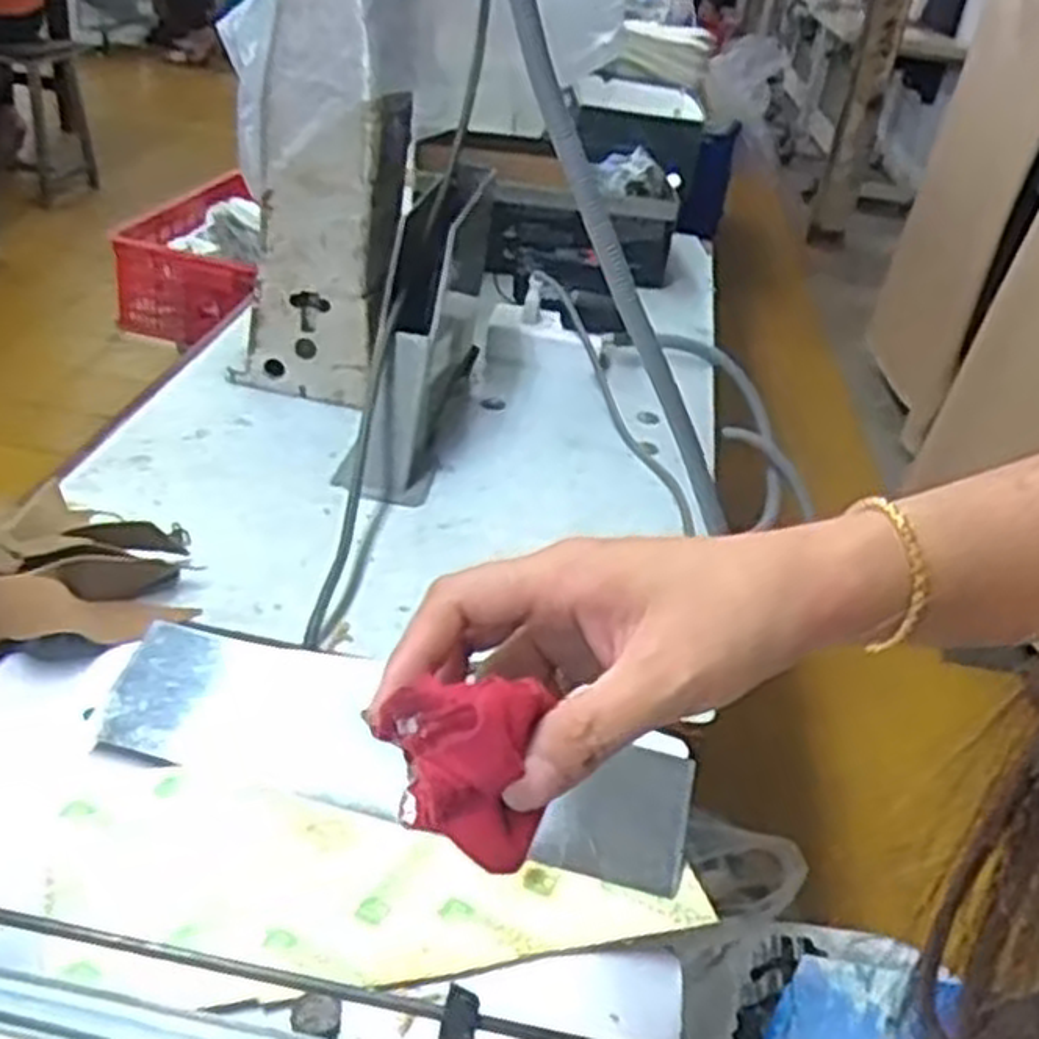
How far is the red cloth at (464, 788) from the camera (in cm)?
31.1
